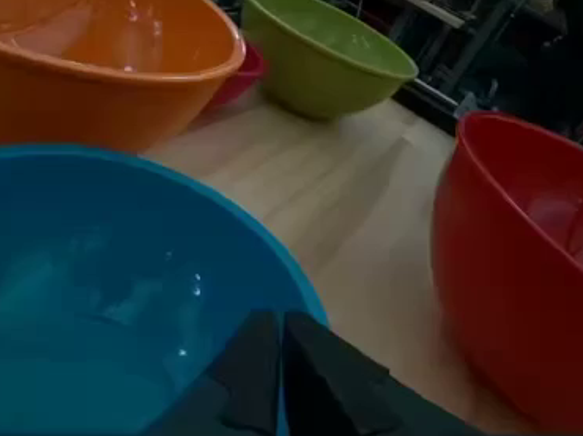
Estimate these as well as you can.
Operator: Which one's closer to the fingers, the orange bowl at (109,35) or the blue bowl at (46,274)?
A) the blue bowl
B) the orange bowl
Robot: A)
Operator: In the wrist-mounted camera's frame, is an up or a down shift needed to point at the green bowl at (341,68)?
A) up
B) down
Robot: A)
Operator: For alignment with the green bowl at (341,68), what lateral step should the arm take?
A) left by 7.4 cm
B) right by 7.4 cm
Robot: B)
Operator: Robot, how far forward along the gripper's axis is the green bowl at (341,68) from your fingertips?
A) 74.0 cm
B) 18.5 cm
C) 147.8 cm
D) 37.0 cm
Robot: D)
